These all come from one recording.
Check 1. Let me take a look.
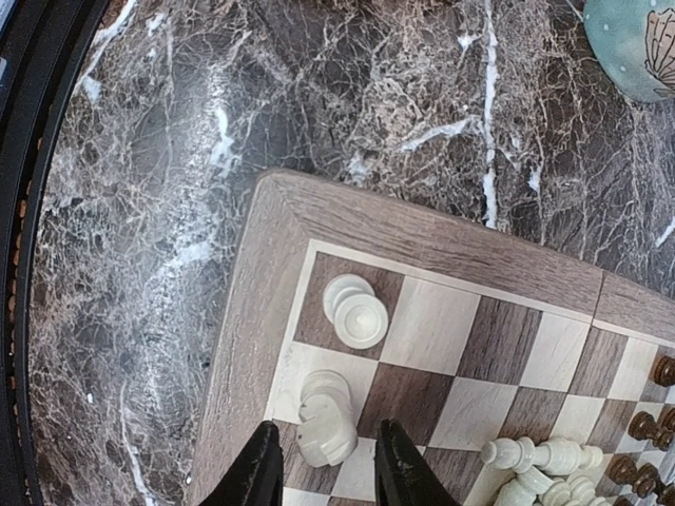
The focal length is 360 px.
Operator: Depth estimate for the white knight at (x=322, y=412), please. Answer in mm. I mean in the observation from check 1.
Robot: 93
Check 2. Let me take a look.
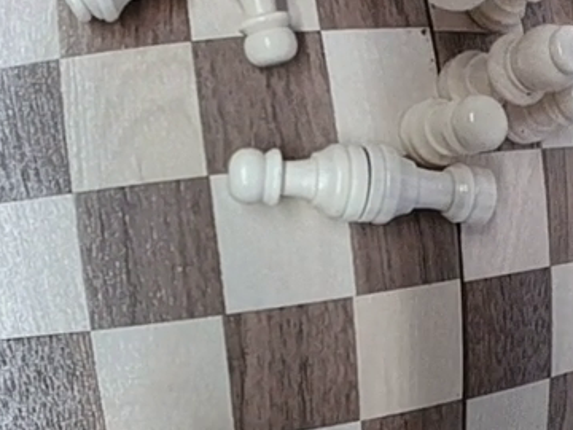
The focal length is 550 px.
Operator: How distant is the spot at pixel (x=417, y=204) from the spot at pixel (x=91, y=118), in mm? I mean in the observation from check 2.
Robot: 72
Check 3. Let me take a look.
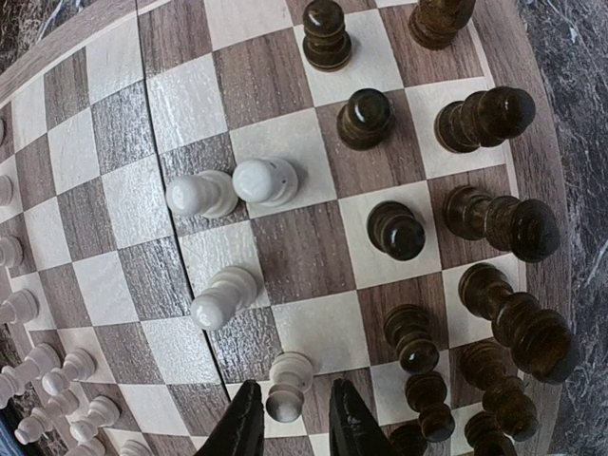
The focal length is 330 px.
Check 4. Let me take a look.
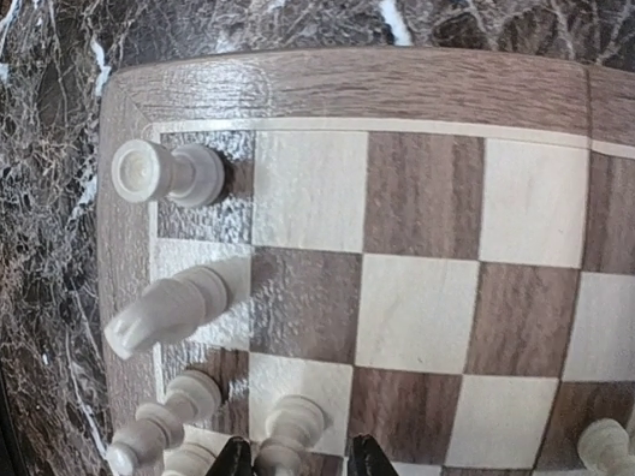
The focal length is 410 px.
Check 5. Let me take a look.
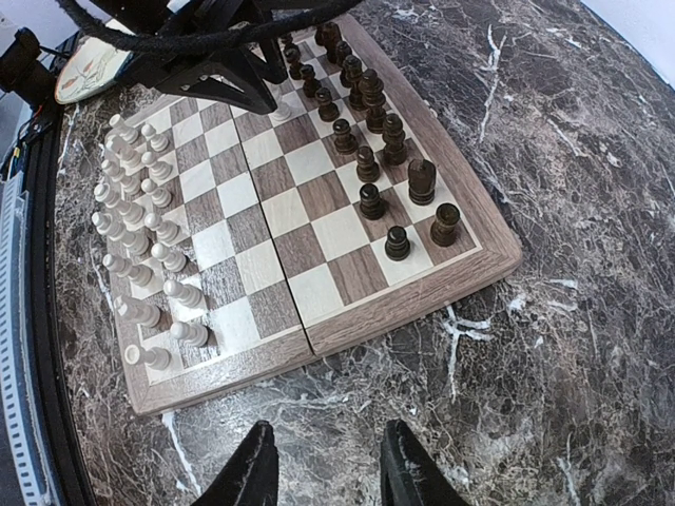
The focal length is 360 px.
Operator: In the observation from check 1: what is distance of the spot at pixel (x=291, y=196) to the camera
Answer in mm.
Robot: 114
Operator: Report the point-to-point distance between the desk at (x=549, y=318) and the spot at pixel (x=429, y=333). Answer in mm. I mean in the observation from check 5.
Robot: 86
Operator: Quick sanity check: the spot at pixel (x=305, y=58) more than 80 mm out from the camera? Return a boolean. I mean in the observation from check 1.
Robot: True
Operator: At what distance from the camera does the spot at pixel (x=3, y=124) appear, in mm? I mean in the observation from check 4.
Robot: 154
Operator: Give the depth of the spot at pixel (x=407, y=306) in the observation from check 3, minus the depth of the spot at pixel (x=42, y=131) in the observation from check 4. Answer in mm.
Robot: -47
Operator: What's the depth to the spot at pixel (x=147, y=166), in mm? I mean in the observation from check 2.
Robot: 114
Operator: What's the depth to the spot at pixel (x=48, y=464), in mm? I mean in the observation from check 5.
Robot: 236
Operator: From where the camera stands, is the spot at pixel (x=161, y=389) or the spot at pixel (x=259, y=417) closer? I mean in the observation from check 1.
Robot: spot at pixel (x=259, y=417)
